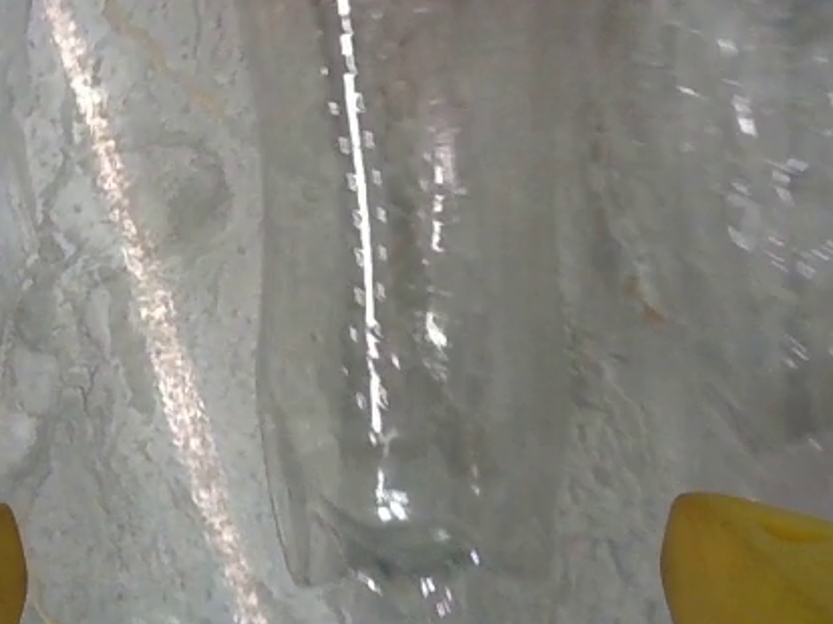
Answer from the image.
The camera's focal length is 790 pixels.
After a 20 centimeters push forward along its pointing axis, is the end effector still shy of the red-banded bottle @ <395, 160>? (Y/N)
N
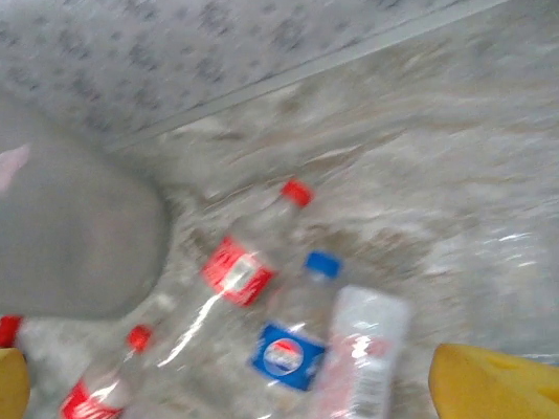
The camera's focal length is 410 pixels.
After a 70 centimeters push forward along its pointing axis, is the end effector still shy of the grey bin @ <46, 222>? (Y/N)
N
